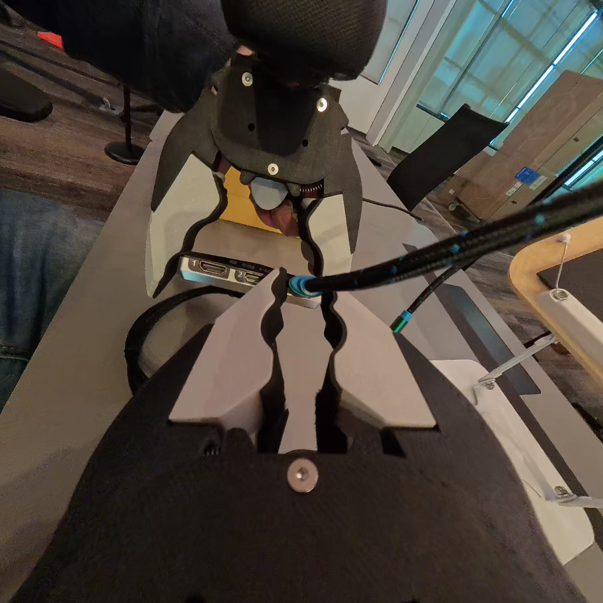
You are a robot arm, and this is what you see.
The spot at pixel <186, 316> lies at roughly 281 mm from the camera.
The spot at pixel <279, 541> lies at roughly 41 mm from the camera.
The spot at pixel <205, 367> lies at roughly 77 mm from the camera.
